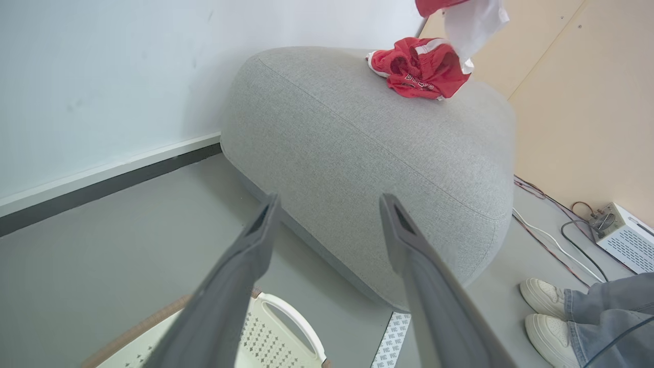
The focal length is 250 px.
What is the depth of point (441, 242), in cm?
35.6
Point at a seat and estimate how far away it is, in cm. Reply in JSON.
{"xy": [357, 143], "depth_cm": 38.6}
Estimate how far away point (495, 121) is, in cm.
58.1
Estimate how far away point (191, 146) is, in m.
0.595
